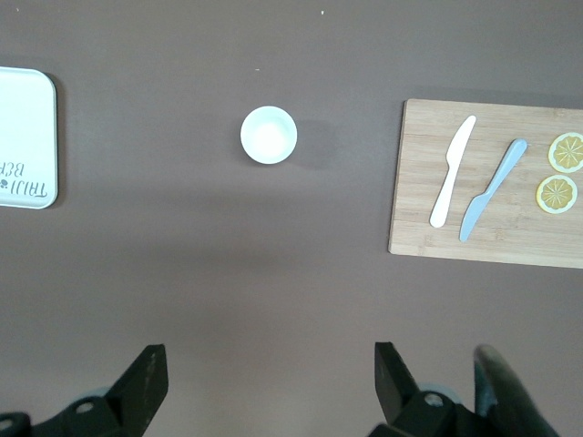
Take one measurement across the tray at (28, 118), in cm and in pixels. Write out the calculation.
Real span ≈ 22.1 cm
Edge pixels: (29, 69), (29, 208)
Apparent span = 208 - 69 = 139 px
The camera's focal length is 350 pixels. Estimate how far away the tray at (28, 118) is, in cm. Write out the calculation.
Distance = focal length * real span / apparent span = 350 * 22.1 / 139 = 55.6 cm
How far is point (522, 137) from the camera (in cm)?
52.3
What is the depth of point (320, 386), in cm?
61.4
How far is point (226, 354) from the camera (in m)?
0.613
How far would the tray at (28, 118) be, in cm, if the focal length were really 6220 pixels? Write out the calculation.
Distance = focal length * real span / apparent span = 6220 * 22.1 / 139 = 988.9 cm
